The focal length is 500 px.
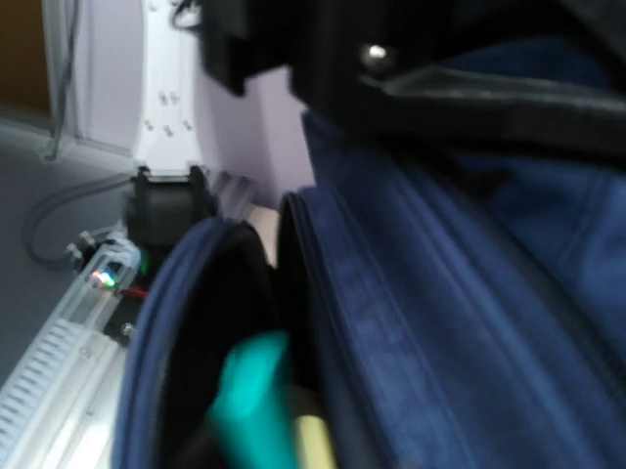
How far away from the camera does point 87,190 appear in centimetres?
62.6

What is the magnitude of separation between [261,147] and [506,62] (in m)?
0.580

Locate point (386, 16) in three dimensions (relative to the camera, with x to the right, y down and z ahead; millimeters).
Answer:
(15, -42, 90)

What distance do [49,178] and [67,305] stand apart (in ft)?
0.749

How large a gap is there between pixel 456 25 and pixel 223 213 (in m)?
0.561

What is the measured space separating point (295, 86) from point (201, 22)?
0.026 meters

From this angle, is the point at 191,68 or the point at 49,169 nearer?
the point at 191,68

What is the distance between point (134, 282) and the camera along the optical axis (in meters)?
0.531

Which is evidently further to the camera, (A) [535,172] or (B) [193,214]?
(B) [193,214]

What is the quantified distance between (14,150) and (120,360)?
40.0 centimetres

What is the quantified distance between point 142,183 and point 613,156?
406 mm

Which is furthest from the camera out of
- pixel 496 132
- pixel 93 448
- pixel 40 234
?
pixel 40 234

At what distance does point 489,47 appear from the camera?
0.304ft

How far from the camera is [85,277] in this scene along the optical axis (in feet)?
1.715

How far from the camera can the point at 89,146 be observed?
2.246 feet

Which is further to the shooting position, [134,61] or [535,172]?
[134,61]

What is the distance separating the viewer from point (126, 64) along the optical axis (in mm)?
595

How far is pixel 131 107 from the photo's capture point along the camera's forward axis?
63.8 cm

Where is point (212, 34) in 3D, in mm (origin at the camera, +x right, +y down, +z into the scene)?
(-22, -45, 107)

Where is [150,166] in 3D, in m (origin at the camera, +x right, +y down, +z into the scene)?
(-0.141, -0.061, 0.432)

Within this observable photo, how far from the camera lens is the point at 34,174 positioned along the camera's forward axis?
0.631 meters

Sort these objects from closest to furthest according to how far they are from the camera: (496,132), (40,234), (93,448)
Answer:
1. (496,132)
2. (93,448)
3. (40,234)

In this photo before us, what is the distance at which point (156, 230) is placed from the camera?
429 millimetres
